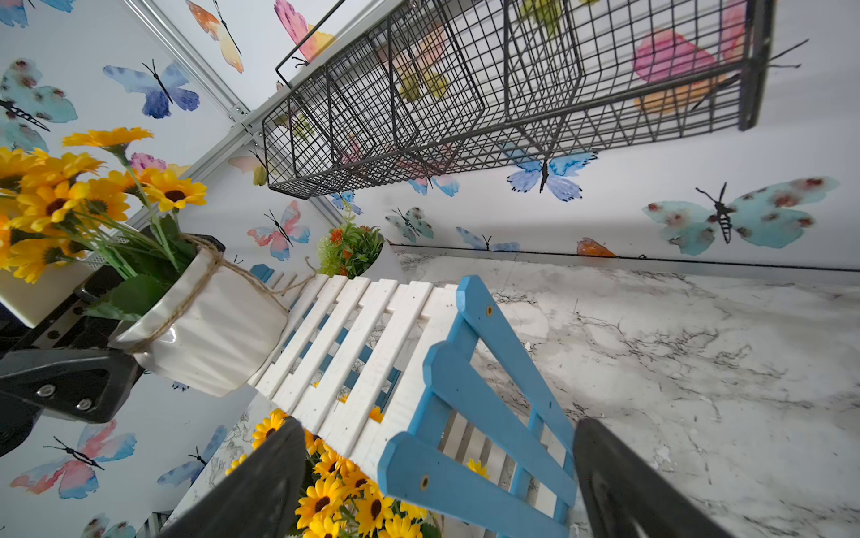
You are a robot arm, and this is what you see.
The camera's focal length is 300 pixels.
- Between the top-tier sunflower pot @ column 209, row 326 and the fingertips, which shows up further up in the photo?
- the top-tier sunflower pot @ column 209, row 326
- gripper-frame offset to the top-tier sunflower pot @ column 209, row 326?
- left 6.6 in, down 1.9 in, forward 4.6 in
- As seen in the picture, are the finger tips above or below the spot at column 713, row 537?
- above
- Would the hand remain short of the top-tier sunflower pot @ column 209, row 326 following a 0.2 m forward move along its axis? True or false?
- false
